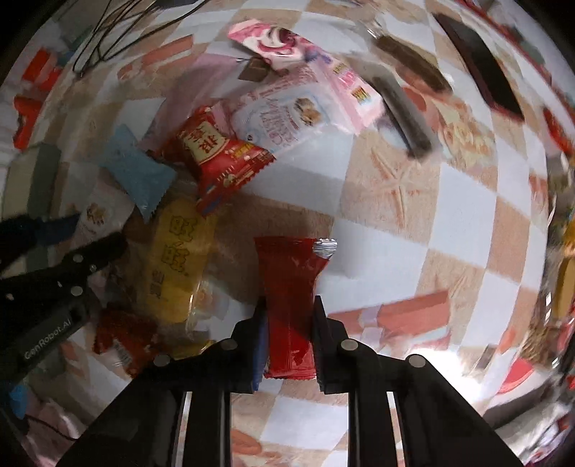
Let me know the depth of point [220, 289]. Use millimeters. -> About 121mm.
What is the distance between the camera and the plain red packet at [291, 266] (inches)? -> About 4.0in.
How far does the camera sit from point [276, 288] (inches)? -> About 4.0in.
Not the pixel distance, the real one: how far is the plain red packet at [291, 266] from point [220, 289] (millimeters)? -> About 47mm.
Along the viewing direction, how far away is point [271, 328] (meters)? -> About 0.101m.
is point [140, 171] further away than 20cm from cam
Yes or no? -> No.
